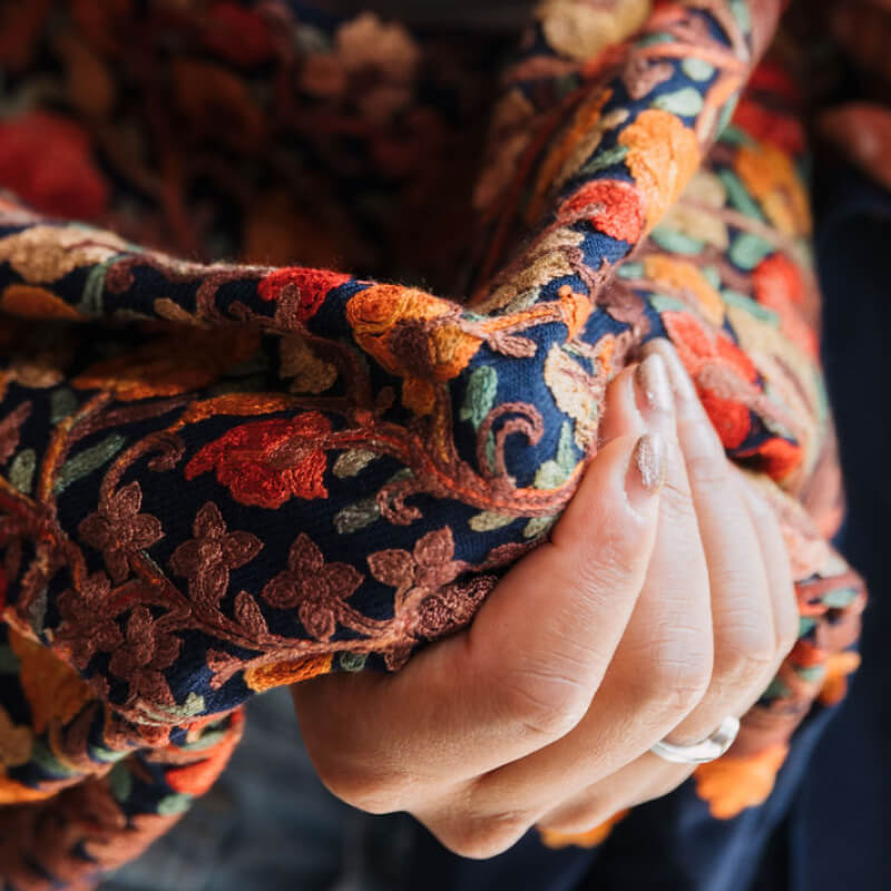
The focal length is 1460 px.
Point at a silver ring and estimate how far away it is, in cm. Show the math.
Location: (702, 747)
Edge pixels: (661, 757), (738, 732)
Size in pixels = sqrt((738 - 661)**2 + (757 - 732)**2) = 81 px
True size ~ 1.8 cm
Distance from the camera = focal length * true size / size in pixels = 1460 * 1.8 / 81 = 32.4 cm
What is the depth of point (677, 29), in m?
0.361
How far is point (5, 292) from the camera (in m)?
0.343
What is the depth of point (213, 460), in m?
0.296
